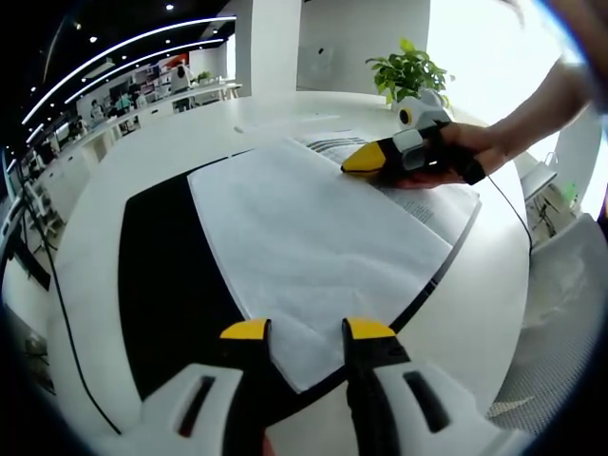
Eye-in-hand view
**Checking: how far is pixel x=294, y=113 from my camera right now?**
The depth is 52 cm.

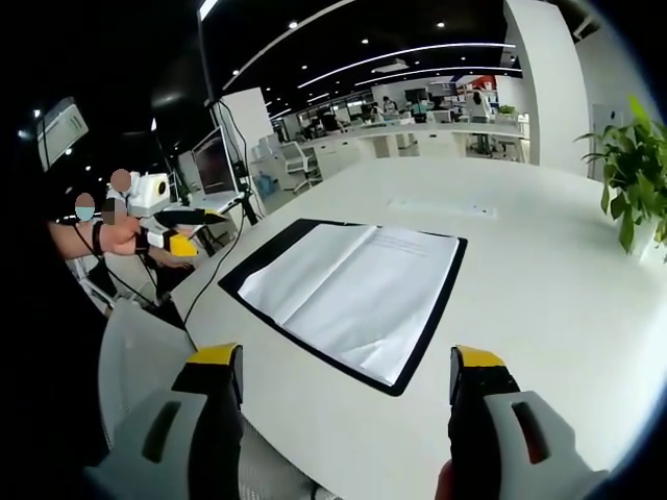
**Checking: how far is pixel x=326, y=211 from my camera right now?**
The depth is 67 cm.

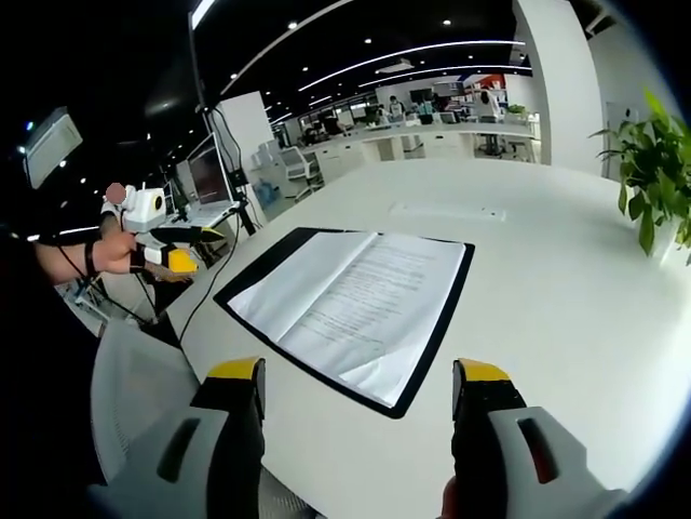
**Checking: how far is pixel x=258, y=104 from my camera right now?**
The depth is 367 cm.

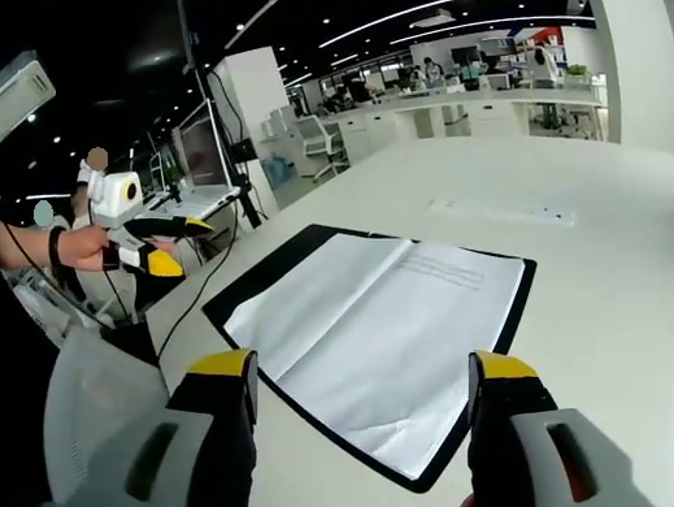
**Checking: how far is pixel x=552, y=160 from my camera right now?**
The depth is 54 cm.

